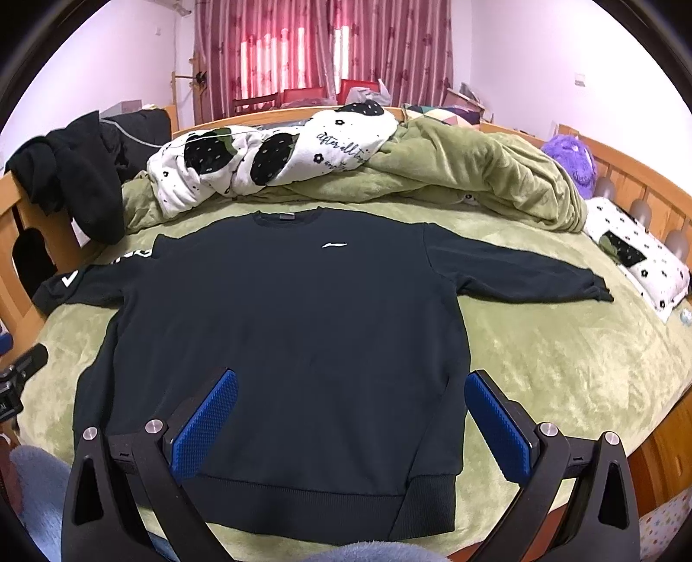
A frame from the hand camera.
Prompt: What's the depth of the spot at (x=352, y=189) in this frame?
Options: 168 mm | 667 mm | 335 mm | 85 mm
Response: 667 mm

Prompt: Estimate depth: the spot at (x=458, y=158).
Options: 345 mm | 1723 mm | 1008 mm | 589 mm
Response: 589 mm

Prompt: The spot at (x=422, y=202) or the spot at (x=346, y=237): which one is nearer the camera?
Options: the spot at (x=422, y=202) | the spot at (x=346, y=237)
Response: the spot at (x=346, y=237)

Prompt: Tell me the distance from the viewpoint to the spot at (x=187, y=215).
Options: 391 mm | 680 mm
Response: 680 mm

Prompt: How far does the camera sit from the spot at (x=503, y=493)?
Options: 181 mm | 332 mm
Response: 181 mm

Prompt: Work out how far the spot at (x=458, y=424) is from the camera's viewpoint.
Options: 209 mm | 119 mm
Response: 209 mm

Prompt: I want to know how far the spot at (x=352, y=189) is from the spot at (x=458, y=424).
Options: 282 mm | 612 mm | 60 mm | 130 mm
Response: 612 mm

